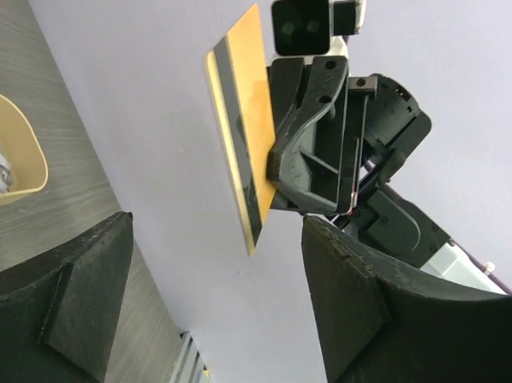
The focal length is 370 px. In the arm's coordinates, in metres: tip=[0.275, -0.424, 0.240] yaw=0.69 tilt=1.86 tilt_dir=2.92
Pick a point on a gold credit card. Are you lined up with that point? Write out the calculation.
Gold credit card: at (236, 57)
Spot straight below the gripper: (216, 224)
Offset right in the picture ≈ -0.052 m (measured parallel to the ground, though from here the point appears right of the landing spot)
Offset up in the picture ≈ -0.018 m (measured parallel to the ground, though from here the point appears above the landing spot)
Picture right, in the arm's axes = (cos(yaw), sin(yaw)) = (cos(0.69), sin(0.69)) = (0.771, 0.637)
Picture up, in the arm's axes = (-sin(yaw), cos(yaw)) = (-0.637, 0.771)
Move = offset right × picture right + offset up × picture up = -0.052 × (0.771, 0.637) + (-0.018) × (-0.637, 0.771) = (-0.029, -0.047) m
Target = tip + move = (0.275, -0.424) + (-0.029, -0.047) = (0.246, -0.471) m
Length of the move = √((-0.029)² + (-0.047)²) = 0.055 m
Lined up (within 0.02 m)? 0.055 ≥ 0.02, so no
